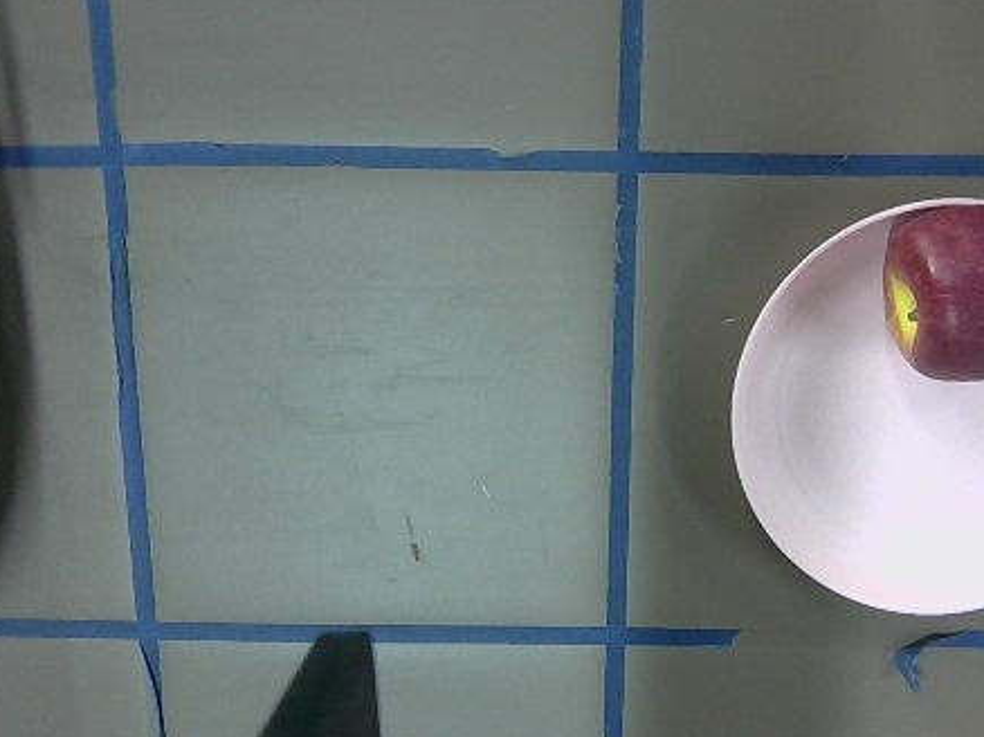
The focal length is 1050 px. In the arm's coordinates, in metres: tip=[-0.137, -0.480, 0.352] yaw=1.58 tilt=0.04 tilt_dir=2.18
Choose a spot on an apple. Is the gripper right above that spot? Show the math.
Apple: at (978, 275)
Where the gripper would land: (633, 346)
Gap right in the picture ≈ 0.137 m
Gap up in the picture ≈ 0.036 m
Picture right, in the arm's axes = (cos(yaw), sin(yaw)) = (cos(1.58), sin(1.58)) = (-0.009, 1.000)
Picture up, in the arm's axes = (-sin(yaw), cos(yaw)) = (-1.000, -0.009)
Move = gap right * picture right + gap up * picture up = 0.137 * (-0.009, 1.000) + 0.036 * (-1.000, -0.009) = (-0.037, 0.137) m
New position = tip + move = (-0.137, -0.480) + (-0.037, 0.137) = (-0.174, -0.343) m
Length of the move = sqrt((-0.037)^2 + 0.137^2) = 0.142 m
Lined up (within 0.02 m)? 0.142 >= 0.02, so no
